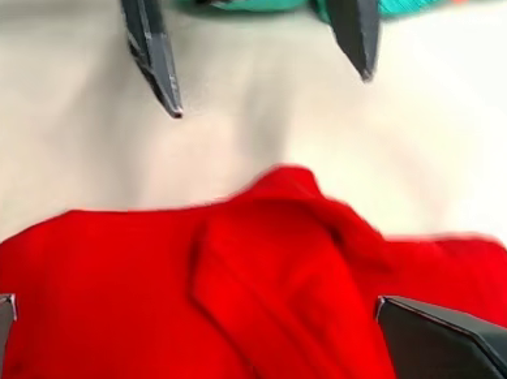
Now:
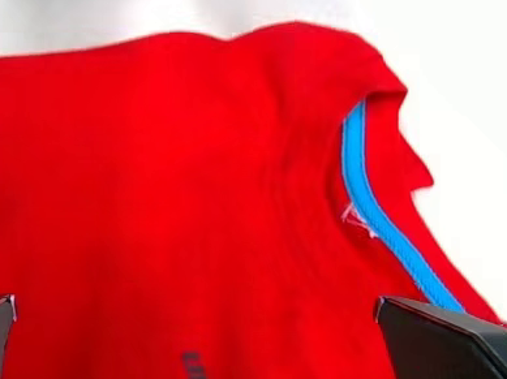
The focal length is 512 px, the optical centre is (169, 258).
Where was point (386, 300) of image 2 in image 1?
on the gripper
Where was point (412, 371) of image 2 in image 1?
on the gripper
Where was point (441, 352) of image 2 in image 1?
on the gripper
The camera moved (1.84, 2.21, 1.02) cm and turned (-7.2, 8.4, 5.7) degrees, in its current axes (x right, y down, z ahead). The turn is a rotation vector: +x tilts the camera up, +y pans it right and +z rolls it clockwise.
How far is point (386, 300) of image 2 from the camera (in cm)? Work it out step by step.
Match in image 1: it moves with the camera, so can't triangulate
Depth ≈ 10.2 cm
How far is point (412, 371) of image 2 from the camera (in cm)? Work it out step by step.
Match in image 1: it moves with the camera, so can't triangulate
Depth ≈ 8.9 cm
